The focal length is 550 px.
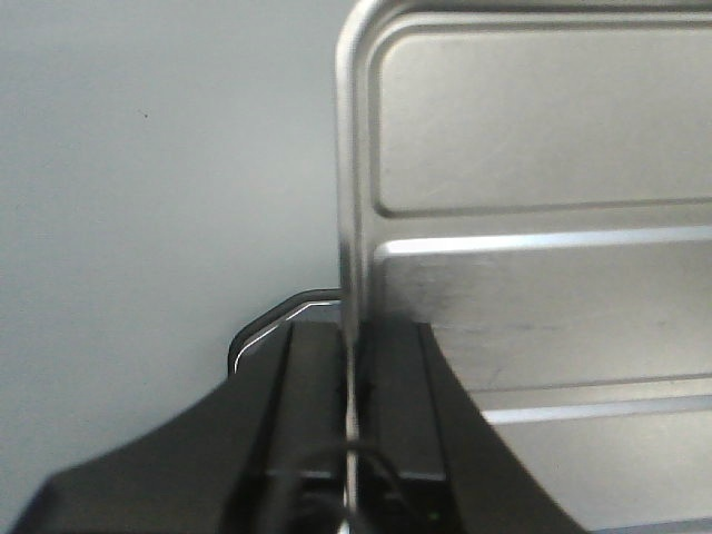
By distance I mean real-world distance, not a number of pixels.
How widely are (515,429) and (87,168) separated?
944 mm

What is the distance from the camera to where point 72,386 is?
38.11 inches

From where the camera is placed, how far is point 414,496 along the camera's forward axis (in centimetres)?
7.0

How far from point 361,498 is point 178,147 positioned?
89.7 cm

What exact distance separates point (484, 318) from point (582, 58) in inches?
2.46

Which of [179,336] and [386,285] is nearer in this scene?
[386,285]

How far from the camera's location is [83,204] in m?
0.942

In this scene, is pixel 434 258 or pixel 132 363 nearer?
pixel 434 258

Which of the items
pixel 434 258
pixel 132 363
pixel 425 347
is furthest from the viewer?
pixel 132 363

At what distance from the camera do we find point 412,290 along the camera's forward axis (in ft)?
0.431

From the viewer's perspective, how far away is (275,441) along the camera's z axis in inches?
3.14

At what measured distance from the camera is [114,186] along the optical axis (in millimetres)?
943

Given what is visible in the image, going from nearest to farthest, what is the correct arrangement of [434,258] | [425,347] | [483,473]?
1. [483,473]
2. [425,347]
3. [434,258]

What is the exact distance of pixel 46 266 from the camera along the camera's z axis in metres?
0.949

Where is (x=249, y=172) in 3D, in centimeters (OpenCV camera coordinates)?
(-15.9, -11.7, 93.2)

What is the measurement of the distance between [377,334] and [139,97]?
921 millimetres

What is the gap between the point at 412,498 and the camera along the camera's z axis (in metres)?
0.071

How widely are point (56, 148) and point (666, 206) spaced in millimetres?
987

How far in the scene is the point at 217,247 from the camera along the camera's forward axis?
96.7cm

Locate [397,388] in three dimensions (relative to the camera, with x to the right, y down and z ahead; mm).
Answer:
(9, 25, 92)

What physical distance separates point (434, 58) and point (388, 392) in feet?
0.226

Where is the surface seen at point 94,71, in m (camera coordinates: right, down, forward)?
(-0.416, -0.284, 0.926)

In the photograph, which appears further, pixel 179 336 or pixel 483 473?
pixel 179 336
